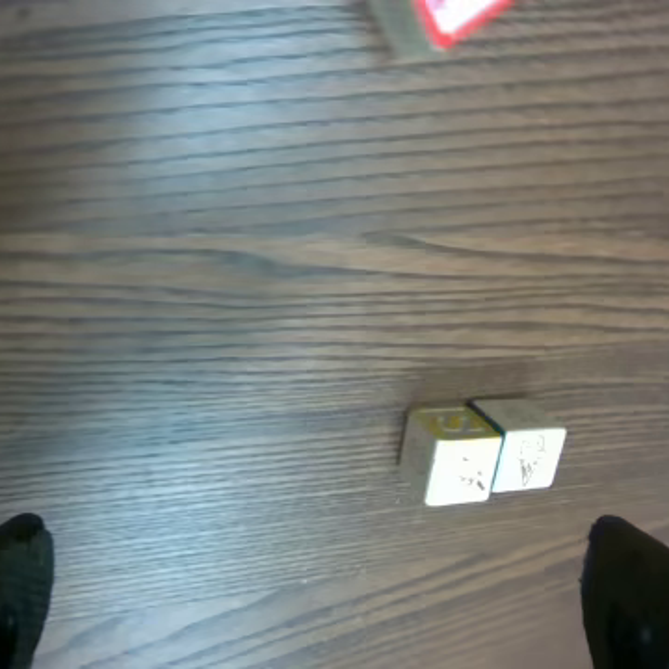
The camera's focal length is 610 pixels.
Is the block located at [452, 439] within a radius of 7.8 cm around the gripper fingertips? No.
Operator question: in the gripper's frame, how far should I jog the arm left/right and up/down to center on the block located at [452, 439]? 5.8 cm right / 7.0 cm down.
